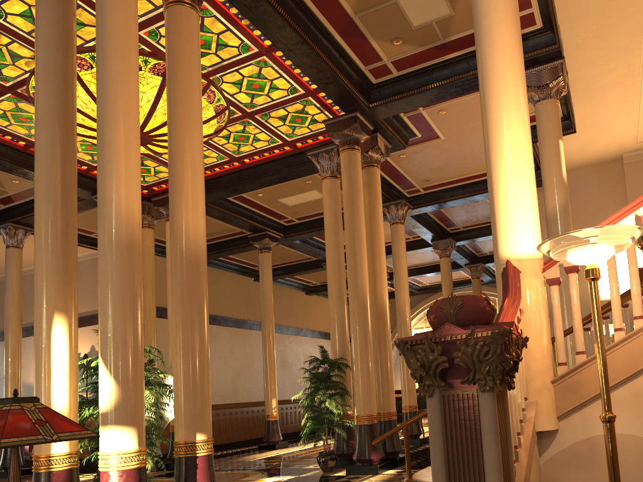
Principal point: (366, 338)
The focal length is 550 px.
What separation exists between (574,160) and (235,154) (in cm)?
770

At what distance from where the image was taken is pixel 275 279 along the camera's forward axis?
20793mm

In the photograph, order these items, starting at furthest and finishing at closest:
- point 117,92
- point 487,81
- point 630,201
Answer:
1. point 630,201
2. point 117,92
3. point 487,81

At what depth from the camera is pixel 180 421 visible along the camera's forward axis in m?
5.14

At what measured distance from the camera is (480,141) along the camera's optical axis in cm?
1114

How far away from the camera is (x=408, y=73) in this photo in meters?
8.53

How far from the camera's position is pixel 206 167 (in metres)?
11.3

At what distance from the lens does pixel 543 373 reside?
3826 mm

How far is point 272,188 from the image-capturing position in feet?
41.9

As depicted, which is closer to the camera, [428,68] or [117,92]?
[117,92]

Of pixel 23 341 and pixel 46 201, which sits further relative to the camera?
pixel 23 341

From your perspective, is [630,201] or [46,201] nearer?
[46,201]

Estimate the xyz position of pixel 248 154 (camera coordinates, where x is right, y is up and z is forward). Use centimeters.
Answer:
(-236, 367, 1086)

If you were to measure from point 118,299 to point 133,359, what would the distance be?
512mm

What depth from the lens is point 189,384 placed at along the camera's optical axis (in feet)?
16.9

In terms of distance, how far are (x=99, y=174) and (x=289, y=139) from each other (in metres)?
6.29

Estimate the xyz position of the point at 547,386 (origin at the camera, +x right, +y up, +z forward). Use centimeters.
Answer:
(129, -34, 383)

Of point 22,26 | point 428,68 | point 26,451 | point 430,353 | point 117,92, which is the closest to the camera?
point 430,353

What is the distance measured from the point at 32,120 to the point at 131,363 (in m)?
7.01

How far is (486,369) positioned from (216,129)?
8.72 meters

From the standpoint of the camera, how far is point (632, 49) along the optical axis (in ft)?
28.1

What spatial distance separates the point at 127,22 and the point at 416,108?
525cm

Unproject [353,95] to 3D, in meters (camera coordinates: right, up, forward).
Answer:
(-0.22, 3.80, 8.53)
